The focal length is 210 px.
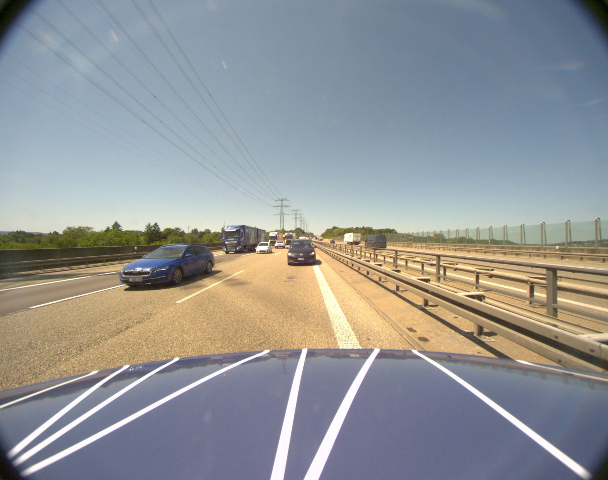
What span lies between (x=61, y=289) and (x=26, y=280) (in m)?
5.35

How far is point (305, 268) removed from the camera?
12248 millimetres

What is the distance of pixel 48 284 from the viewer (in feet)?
31.3

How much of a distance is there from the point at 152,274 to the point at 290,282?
4.74 m

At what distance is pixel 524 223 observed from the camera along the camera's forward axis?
2331 centimetres

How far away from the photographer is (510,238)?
25.2 metres

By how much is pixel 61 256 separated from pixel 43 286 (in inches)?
315

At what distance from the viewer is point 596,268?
13899 millimetres

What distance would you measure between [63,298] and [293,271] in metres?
8.36

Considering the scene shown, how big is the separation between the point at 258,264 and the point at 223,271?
3.44m

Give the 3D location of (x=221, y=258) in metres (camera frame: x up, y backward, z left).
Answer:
(-1.63, -22.11, 8.65)

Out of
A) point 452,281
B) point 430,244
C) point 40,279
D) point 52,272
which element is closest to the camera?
point 452,281

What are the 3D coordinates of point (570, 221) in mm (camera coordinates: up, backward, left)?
(1850, -19287, -23976)

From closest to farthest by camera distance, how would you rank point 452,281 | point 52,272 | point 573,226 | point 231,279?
1. point 452,281
2. point 231,279
3. point 52,272
4. point 573,226

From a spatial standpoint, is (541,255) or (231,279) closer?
(231,279)

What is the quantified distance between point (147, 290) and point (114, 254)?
15.8 metres

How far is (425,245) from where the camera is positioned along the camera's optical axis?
40.2m

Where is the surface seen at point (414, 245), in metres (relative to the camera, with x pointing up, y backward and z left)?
(-0.70, -44.25, -22.71)

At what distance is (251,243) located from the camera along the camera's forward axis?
33.4 meters

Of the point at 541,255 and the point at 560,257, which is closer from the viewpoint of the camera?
the point at 560,257

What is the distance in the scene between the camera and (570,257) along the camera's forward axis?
62.8 ft

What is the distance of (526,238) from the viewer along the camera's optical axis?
76.6 ft

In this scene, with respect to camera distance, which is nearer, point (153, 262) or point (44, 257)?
point (153, 262)
